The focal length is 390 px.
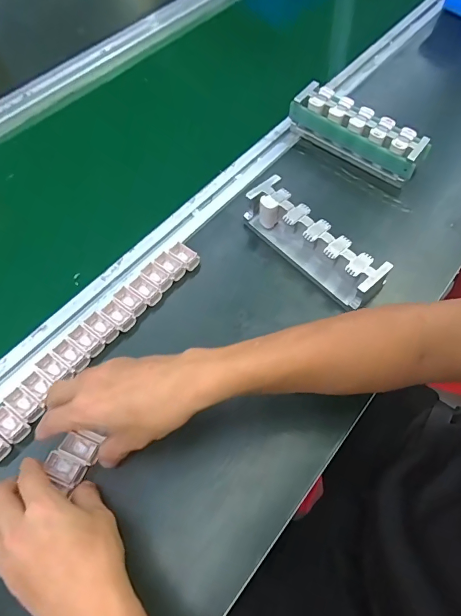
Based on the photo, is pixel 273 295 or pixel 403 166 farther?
pixel 403 166

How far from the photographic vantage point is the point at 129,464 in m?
0.372

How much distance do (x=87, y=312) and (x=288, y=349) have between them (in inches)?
9.54

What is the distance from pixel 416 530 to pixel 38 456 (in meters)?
0.379

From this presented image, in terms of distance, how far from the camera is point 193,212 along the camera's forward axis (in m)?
0.551

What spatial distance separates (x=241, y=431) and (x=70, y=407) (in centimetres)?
15.3

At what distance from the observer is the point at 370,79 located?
0.689 m

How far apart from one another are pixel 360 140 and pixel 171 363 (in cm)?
42.6

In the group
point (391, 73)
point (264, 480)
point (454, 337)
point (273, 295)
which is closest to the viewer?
point (454, 337)

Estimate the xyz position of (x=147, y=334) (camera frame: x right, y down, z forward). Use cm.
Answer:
(-9.1, 3.5, 45.5)

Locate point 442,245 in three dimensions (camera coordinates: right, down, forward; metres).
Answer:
(0.284, -0.079, 0.514)

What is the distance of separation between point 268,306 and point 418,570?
1.002 ft

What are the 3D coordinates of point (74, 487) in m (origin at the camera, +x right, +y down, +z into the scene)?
(-0.142, 0.168, 0.354)

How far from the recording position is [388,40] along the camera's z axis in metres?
0.769

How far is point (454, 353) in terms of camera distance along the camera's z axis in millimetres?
292

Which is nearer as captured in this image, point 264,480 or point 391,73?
point 264,480

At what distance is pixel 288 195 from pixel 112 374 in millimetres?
304

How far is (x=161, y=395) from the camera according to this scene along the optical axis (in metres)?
0.306

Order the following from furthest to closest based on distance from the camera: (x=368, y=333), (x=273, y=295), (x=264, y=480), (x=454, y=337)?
1. (x=273, y=295)
2. (x=264, y=480)
3. (x=368, y=333)
4. (x=454, y=337)

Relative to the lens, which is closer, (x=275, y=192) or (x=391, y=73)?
(x=275, y=192)

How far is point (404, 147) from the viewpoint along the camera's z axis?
21.30 inches

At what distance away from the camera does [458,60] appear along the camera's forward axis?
77.0 cm

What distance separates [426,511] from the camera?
31.7cm
